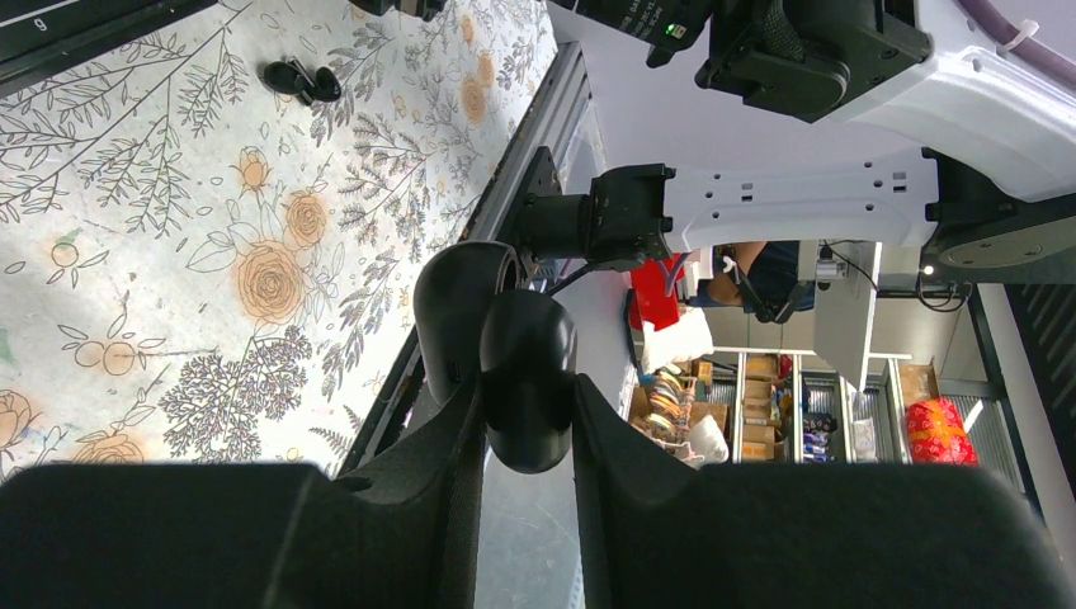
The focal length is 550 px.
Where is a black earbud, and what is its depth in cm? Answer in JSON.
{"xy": [286, 76], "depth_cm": 27.2}
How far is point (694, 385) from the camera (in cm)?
406.9
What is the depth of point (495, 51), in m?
0.49
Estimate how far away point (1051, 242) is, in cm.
36.2
